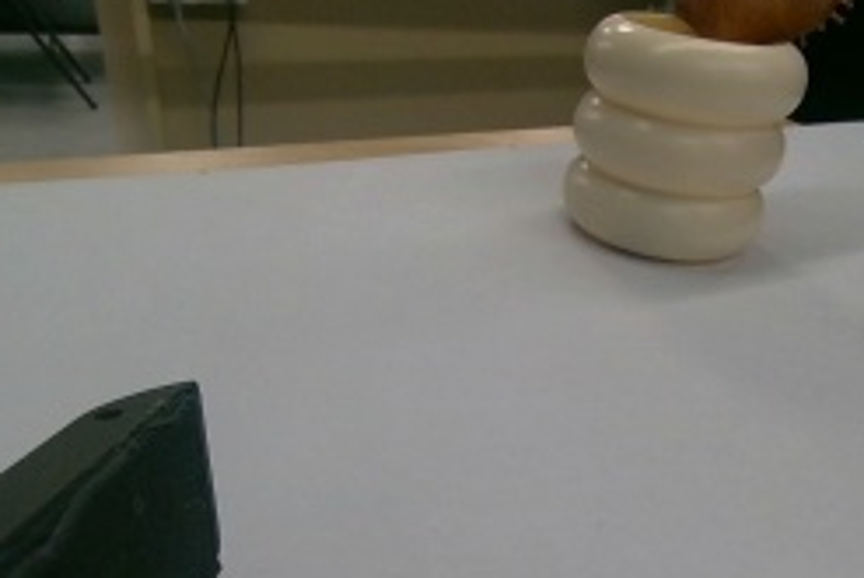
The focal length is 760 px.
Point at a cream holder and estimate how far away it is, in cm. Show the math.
Position in the image: (690, 103)
Opposite edges: (647, 252), (702, 39)
Span in pixels = sqrt((702 - 647)^2 + (252 - 39)^2) = 220 px
True span: about 9.4 cm
Distance from the camera = focal length * true span / span in pixels = 760 * 9.4 / 220 = 32.5 cm
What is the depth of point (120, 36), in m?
1.502
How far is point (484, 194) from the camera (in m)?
0.427
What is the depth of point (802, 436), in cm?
26.2
